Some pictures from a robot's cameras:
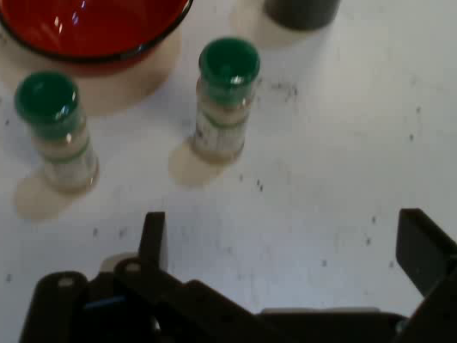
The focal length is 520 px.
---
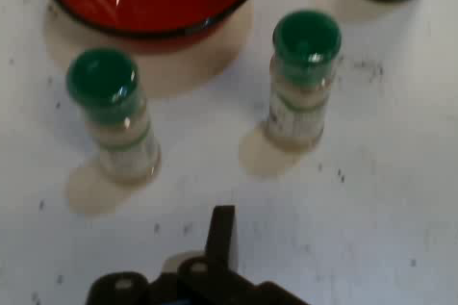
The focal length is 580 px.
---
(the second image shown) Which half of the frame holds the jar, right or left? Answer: left
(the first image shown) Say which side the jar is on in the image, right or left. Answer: left
